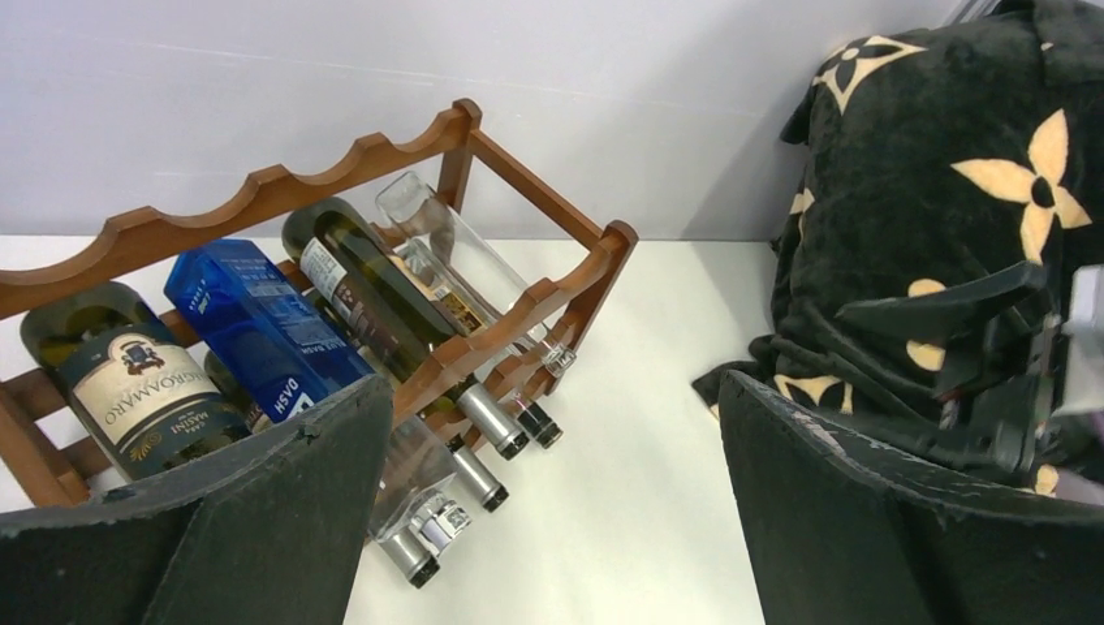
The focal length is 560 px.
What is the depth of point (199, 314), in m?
0.419
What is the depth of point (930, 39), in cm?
66.3
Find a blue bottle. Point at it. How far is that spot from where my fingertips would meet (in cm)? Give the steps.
Where the fingertips would meet: pixel (554, 385), depth ~ 14.9 cm
Blue bottle: pixel (293, 363), depth ~ 39.3 cm
Forward = object depth - fingertip depth = 39.3 - 14.9 = 24.4 cm
Right of the fingertips ~ -18.7 cm
Down from the fingertips ~ 1.6 cm
Distance = sqrt(forward**2 + right**2 + down**2) = sqrt(24.4**2 + (-18.7)**2 + 1.6**2) = 30.8 cm
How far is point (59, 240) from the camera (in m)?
0.626
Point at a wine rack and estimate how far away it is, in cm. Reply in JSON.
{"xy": [51, 469], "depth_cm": 27.4}
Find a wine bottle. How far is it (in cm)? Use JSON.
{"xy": [155, 413], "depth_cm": 35.2}
